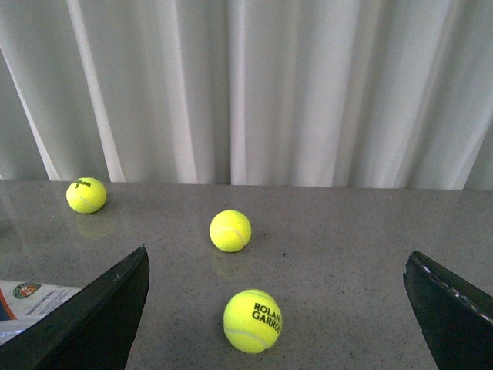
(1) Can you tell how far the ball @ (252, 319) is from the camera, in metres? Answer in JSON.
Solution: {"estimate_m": 0.332}
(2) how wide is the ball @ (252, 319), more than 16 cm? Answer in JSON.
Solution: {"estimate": false}
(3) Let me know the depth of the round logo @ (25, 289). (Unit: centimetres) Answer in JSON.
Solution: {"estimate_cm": 42.0}
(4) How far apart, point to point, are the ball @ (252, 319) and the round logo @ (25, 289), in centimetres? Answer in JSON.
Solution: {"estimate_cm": 32.5}
